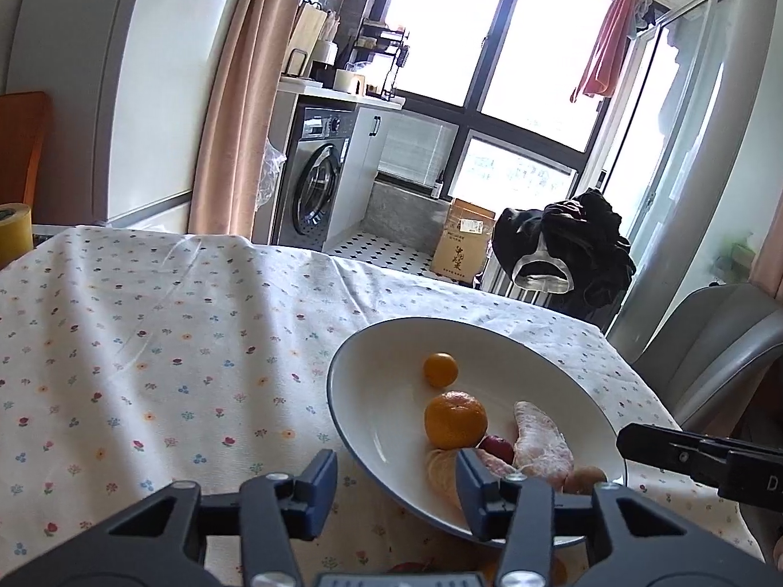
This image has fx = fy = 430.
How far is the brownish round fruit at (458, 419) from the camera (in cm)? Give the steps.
Actual span ≈ 3.8 cm
Opposite edges: (424, 424), (486, 415)
Span in pixels = √((486 − 424)² + (424 − 415)²) = 63 px
Distance from the camera = focal length × actual span ÷ span in pixels = 430 × 3.8 ÷ 63 = 25.9 cm
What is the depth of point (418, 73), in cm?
234.1
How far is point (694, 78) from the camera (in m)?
1.01
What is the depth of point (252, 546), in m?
0.07
